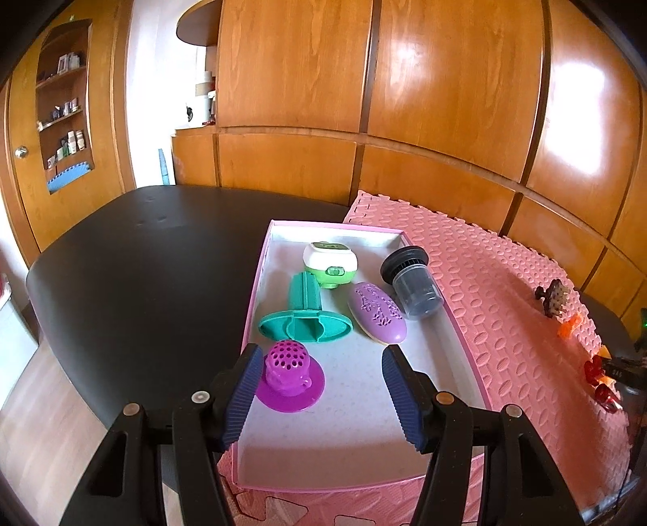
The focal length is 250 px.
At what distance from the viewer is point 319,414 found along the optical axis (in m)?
0.17

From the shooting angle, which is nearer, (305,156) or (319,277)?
(319,277)

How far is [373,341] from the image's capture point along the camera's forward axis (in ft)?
0.73

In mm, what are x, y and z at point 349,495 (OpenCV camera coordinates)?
(18, 143, 122)

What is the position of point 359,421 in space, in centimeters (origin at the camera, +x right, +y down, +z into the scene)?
(2.8, 10.4, 16.5)

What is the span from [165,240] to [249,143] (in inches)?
12.86

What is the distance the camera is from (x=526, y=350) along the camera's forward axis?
0.23 meters

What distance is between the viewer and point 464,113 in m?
0.35

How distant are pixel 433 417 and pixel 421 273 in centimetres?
19.3

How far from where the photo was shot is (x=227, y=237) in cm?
39.6

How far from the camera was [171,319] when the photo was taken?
0.25 meters

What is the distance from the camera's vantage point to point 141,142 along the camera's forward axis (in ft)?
3.77

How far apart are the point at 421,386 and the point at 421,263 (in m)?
0.19

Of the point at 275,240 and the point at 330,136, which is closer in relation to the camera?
the point at 275,240

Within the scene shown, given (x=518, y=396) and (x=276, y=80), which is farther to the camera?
(x=276, y=80)

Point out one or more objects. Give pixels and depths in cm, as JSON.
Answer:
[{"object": "pink foam mat", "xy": [505, 307], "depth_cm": 28.7}, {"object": "pink-rimmed tray", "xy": [259, 283], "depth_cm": 23.7}, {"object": "black counter", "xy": [141, 275], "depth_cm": 30.9}]

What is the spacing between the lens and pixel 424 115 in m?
0.39

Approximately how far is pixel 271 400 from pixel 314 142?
1.705 feet
